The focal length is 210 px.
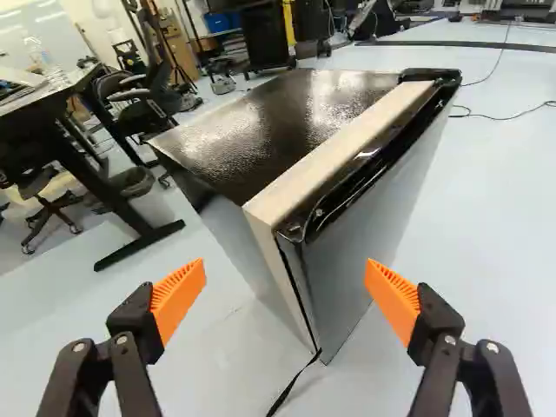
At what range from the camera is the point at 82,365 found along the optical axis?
0.090 m

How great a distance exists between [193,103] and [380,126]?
11.995 feet

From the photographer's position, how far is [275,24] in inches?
123.58

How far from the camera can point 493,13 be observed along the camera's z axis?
140.36 inches

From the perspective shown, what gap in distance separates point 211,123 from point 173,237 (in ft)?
3.704

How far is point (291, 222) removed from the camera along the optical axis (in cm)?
21.2

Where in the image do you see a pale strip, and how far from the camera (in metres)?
(335, 157), 0.264 metres

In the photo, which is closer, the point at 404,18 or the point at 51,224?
the point at 51,224

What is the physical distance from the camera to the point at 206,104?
3.158 metres

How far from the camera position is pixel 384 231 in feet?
1.434

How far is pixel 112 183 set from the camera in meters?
1.138

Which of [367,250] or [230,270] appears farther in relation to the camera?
[230,270]

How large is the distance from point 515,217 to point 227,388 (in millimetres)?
1555

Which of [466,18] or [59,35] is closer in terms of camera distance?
[59,35]

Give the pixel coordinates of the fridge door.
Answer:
(347, 270)

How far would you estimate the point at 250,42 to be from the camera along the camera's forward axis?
3.332 m

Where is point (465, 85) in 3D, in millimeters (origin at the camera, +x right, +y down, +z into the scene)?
(1860, -1373, 2101)

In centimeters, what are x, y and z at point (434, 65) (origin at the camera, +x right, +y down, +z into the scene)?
(191.5, -196.2, 261.8)

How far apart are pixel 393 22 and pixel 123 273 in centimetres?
580.7
